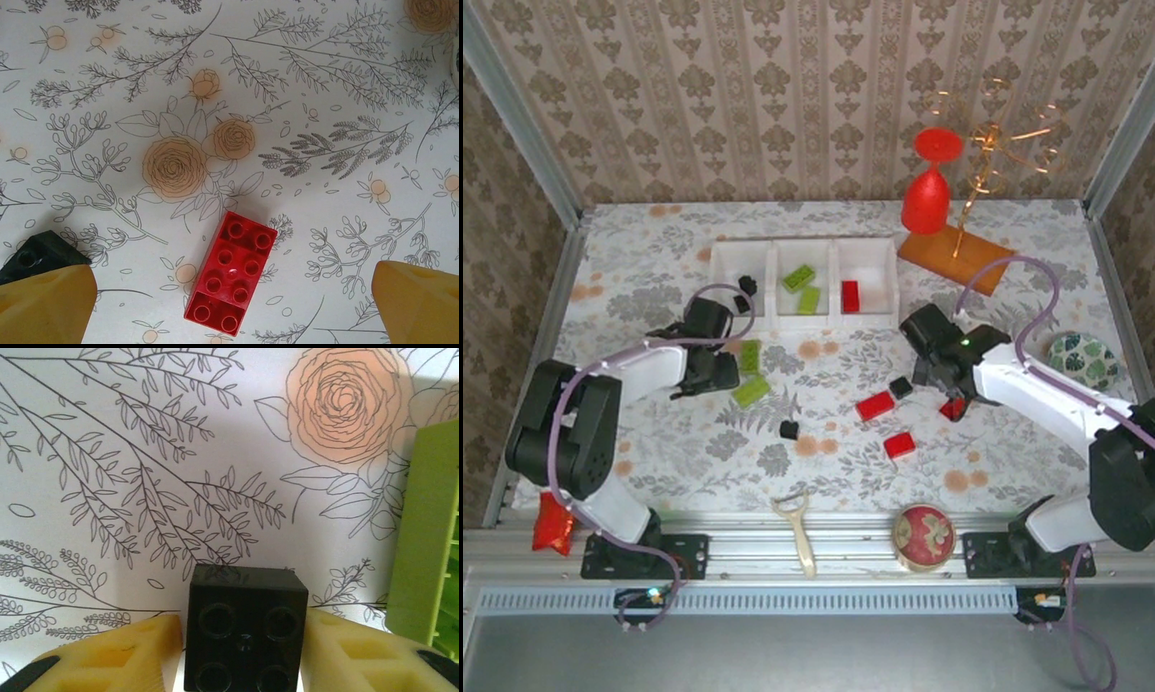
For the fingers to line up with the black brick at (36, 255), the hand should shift 3.9 inches left.
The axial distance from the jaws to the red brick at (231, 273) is 1.9 inches.
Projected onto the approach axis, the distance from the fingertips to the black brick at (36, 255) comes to 1.6 inches.
